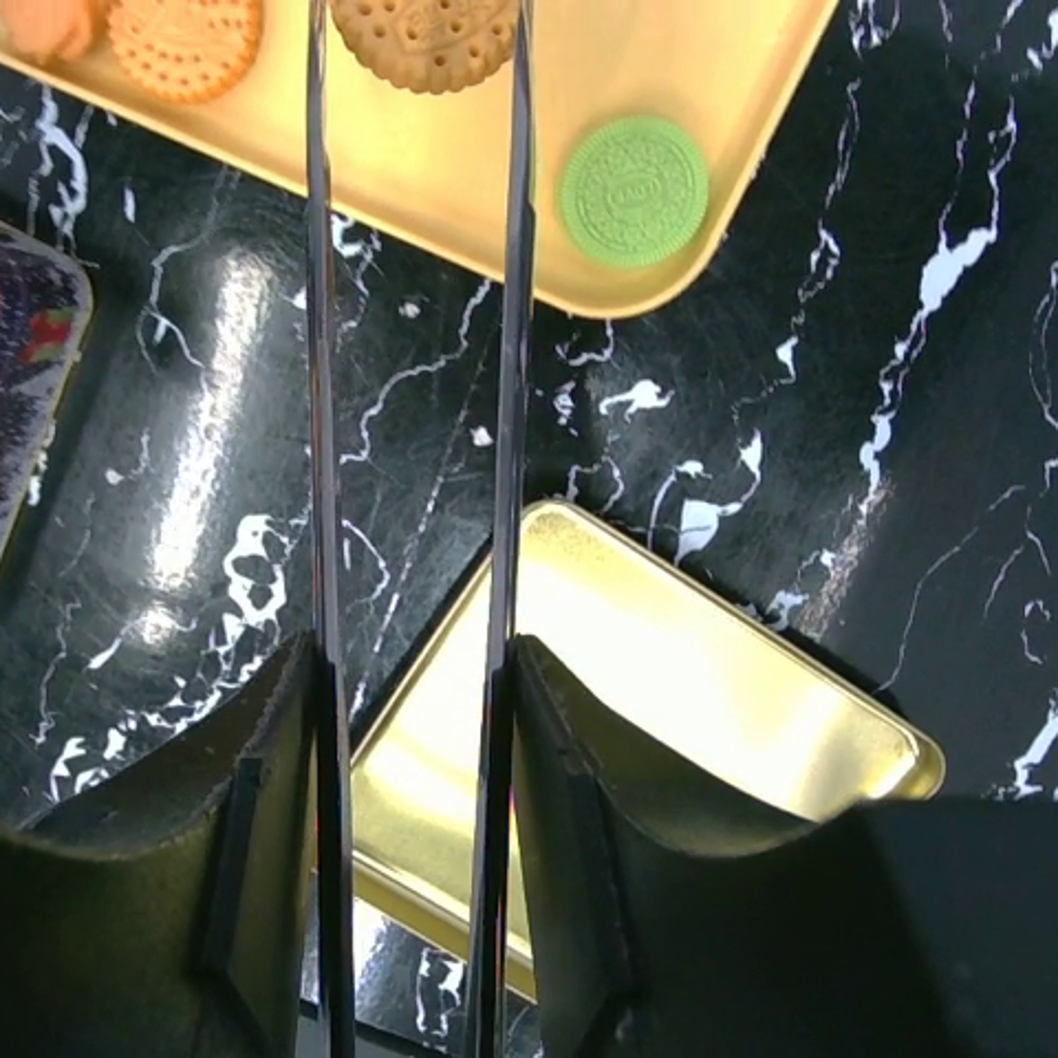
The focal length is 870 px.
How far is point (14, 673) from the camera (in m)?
0.346
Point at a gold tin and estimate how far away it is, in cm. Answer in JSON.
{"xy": [708, 682], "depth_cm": 31.0}
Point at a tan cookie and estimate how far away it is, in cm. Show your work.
Position in the image: (188, 49)
Edges: (115, 51), (256, 51)
Apparent span = 256 − 115 = 141 px
True span ≈ 4.4 cm
Distance from the camera = focal length × true span ÷ apparent span = 870 × 4.4 ÷ 141 = 27.1 cm
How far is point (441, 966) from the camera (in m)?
0.359
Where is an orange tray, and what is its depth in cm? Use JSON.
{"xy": [708, 65], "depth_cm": 25.7}
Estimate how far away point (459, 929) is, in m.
0.346
